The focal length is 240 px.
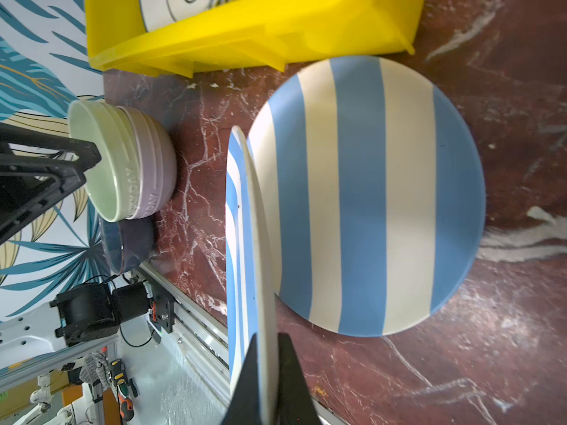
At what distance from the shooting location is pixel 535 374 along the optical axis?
14.1cm

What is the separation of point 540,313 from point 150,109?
1.669 ft

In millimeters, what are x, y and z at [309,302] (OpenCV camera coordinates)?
(23, 78, 225)

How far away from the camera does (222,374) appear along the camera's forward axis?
34.5 centimetres

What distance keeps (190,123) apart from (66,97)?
1.627 ft

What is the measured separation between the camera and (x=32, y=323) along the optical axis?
0.341 meters

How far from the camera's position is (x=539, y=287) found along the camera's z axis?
135mm

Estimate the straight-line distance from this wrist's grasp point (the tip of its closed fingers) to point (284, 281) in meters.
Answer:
0.148

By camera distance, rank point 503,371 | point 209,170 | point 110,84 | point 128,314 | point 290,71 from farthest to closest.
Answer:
1. point 110,84
2. point 128,314
3. point 209,170
4. point 290,71
5. point 503,371

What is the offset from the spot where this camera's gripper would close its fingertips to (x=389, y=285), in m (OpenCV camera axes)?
(0.083, 0.001, 0.084)

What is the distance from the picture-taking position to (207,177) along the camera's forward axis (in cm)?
31.9

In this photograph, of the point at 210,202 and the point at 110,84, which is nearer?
the point at 210,202

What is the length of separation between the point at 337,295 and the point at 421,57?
0.560ft

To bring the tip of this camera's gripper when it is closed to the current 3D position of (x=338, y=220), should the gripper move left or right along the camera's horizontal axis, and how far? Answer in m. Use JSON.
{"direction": "right", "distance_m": 0.052}

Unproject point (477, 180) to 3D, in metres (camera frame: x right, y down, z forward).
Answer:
(0.104, -0.016, 0.136)

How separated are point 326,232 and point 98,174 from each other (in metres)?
0.365

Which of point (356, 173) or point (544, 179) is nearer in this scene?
point (544, 179)

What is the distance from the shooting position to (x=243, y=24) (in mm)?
112

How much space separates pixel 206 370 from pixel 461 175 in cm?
40.7

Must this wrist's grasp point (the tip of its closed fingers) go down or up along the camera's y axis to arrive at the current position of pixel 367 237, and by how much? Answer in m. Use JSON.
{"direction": "up", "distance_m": 0.031}

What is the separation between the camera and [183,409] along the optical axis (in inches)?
17.79

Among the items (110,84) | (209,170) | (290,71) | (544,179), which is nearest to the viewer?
(544,179)

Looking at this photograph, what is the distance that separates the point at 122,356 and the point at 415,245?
0.882 metres

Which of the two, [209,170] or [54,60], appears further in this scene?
[54,60]

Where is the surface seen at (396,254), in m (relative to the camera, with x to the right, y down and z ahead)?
(0.079, 0.028, 0.175)

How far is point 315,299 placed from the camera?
22.1cm

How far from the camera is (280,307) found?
0.261m
